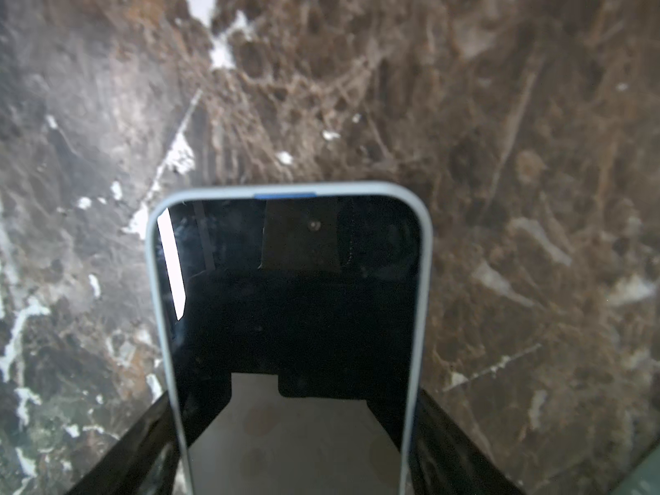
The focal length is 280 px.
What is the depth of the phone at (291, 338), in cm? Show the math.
Actual span ≈ 8.4 cm
Edge pixels: (160, 338), (423, 338)
Apparent span = 423 − 160 = 263 px
Depth = focal length × actual span ÷ apparent span = 280 × 8.4 ÷ 263 = 8.9 cm
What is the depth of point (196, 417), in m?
0.09
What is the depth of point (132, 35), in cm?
7.0
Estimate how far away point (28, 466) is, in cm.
10.5
